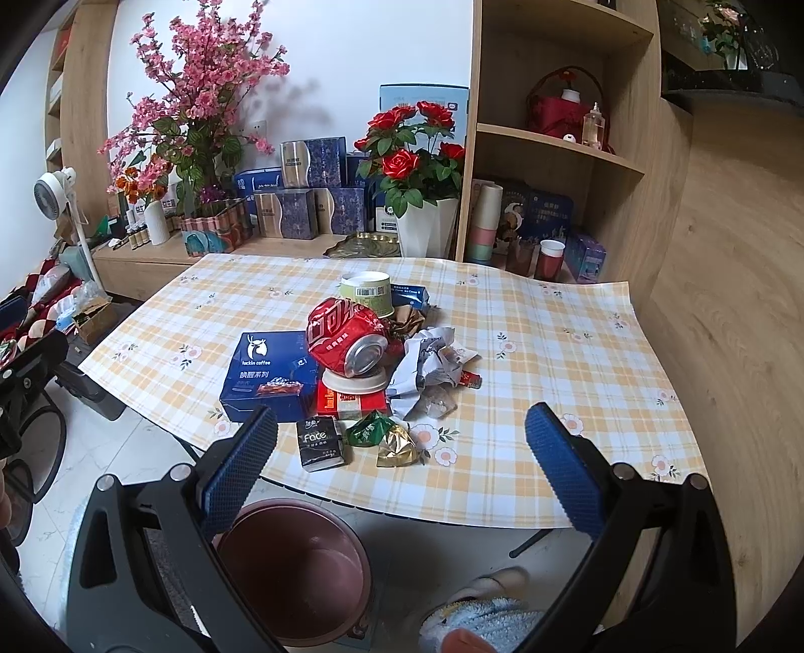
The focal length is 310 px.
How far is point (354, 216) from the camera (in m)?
0.941
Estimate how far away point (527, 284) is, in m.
0.696
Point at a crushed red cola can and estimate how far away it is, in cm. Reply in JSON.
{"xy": [347, 338], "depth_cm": 38.1}
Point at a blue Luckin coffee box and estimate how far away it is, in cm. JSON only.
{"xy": [272, 372], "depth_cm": 42.4}
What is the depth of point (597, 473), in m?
0.065
